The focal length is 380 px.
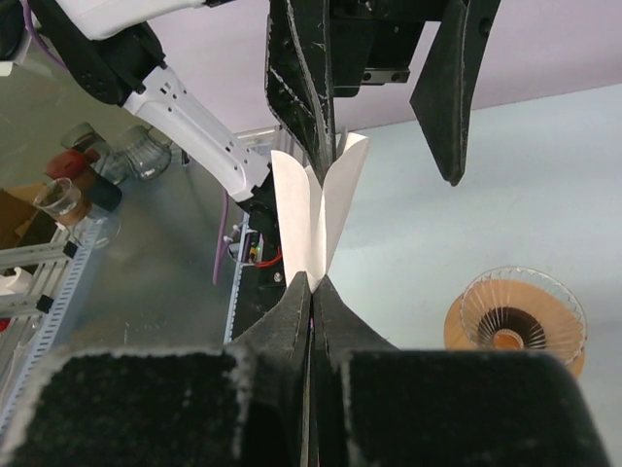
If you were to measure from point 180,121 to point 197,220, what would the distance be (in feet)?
1.021

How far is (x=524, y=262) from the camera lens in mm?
541

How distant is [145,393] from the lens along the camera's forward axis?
1.24 inches

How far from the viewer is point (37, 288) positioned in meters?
0.758

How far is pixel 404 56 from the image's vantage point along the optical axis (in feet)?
0.796

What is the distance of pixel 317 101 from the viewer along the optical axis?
0.184m

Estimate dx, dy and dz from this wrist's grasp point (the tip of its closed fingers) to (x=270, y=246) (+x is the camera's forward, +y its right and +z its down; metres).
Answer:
(0.502, -0.075, 0.002)

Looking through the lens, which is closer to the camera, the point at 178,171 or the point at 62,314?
the point at 62,314

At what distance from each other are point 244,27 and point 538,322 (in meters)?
0.666

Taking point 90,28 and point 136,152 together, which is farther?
point 136,152

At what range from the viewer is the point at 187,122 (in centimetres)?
47.6

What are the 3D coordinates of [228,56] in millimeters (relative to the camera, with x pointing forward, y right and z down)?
(738, -169, -349)

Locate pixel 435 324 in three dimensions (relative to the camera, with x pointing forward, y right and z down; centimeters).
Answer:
(52.1, 16.6, 12.2)

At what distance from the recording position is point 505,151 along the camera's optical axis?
2.183ft

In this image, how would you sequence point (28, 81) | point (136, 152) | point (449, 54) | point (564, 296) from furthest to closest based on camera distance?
1. point (28, 81)
2. point (136, 152)
3. point (564, 296)
4. point (449, 54)

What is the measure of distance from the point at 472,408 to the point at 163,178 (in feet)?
3.002

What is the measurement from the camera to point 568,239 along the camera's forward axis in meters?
0.544

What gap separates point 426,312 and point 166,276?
1.490 feet

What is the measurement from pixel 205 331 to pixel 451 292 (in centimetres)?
38.1

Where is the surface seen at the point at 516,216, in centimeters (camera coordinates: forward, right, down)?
(58.6, 31.2, -3.0)

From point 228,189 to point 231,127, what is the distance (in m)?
0.383

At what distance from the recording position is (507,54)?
0.713m

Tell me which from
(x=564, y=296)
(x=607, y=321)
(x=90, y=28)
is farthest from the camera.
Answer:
(x=607, y=321)

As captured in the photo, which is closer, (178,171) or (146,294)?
(146,294)

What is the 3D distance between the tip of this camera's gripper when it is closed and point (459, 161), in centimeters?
11.2

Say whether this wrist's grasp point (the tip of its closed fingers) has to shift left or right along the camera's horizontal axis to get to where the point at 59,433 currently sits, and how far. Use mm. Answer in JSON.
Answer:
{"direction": "left", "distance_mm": 19}

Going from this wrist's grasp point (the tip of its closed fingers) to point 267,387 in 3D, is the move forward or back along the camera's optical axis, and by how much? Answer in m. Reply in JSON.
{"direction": "back", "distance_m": 0.107}
